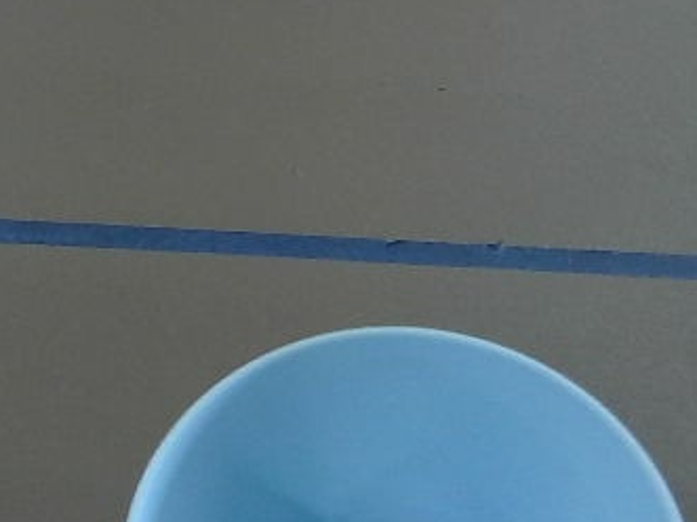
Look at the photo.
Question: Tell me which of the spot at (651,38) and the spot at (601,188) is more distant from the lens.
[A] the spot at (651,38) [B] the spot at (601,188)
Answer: A

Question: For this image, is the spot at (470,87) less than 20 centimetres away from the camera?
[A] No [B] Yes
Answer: A

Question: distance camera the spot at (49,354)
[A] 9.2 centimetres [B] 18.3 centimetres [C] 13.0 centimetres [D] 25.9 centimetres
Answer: D

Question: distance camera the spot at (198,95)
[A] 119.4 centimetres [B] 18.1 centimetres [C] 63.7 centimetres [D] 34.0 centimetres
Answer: D

